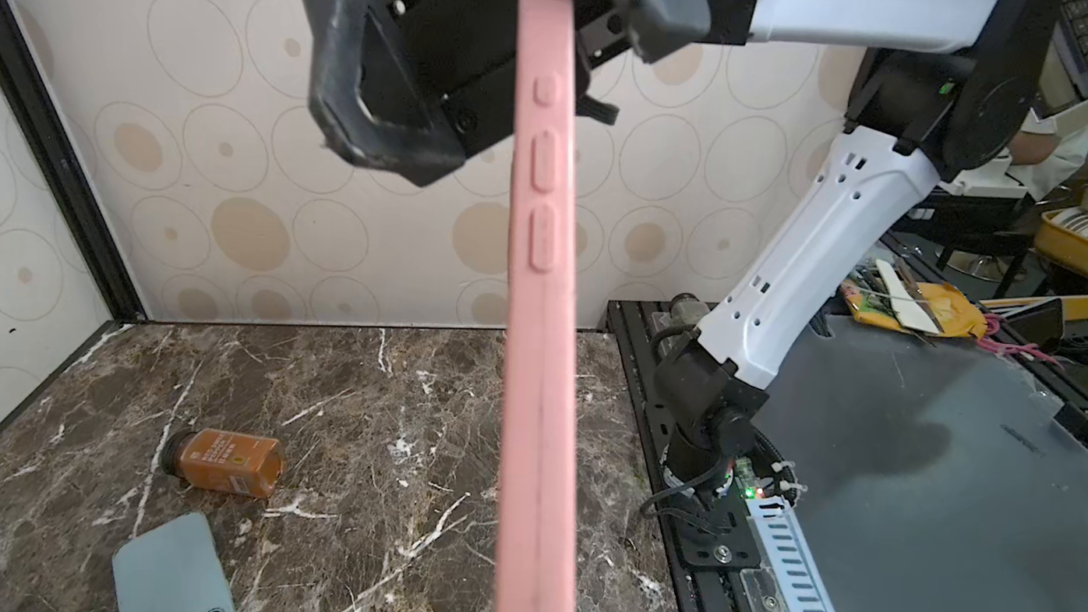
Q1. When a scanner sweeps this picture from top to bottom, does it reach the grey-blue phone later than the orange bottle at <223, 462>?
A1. yes

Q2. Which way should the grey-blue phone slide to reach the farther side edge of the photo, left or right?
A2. right

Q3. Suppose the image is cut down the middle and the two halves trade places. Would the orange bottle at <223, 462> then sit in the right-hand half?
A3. yes

